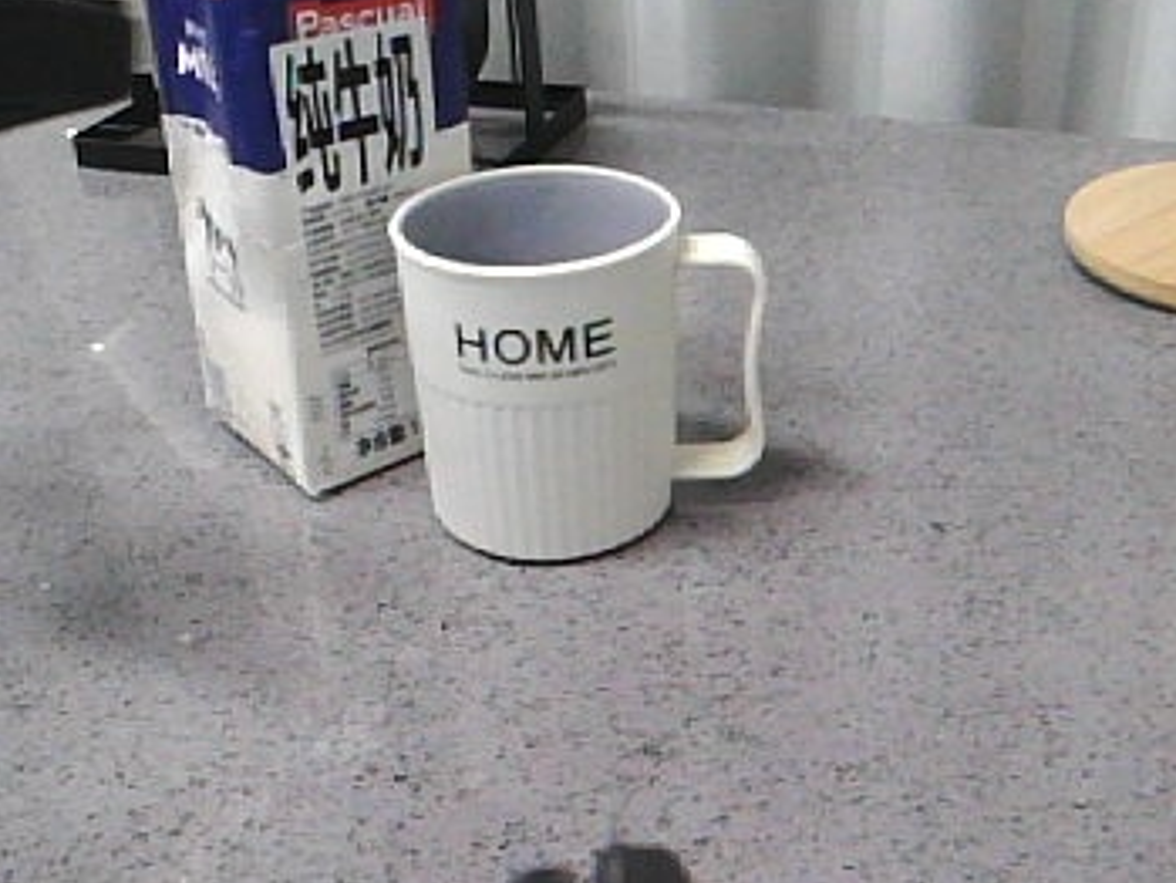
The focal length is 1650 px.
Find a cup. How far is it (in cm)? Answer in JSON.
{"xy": [503, 284], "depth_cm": 41.6}
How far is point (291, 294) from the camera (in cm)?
48.0
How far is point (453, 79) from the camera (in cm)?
48.1
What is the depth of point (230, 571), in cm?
49.0
